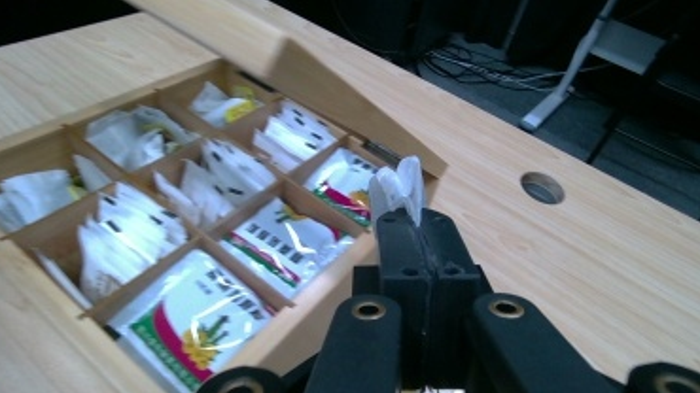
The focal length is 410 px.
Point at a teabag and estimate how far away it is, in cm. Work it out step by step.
Position in the image: (282, 244)
Opposite edges: (258, 275), (306, 216)
Size in pixels = sqrt((306 - 258)**2 + (275 - 216)**2) = 76 px
Physical size ~ 5.0 cm
Depth = focal length * physical size / size in pixels = 410 * 5.0 / 76 = 27.0 cm
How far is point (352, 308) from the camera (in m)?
0.071
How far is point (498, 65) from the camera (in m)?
2.087
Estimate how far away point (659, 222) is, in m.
0.436
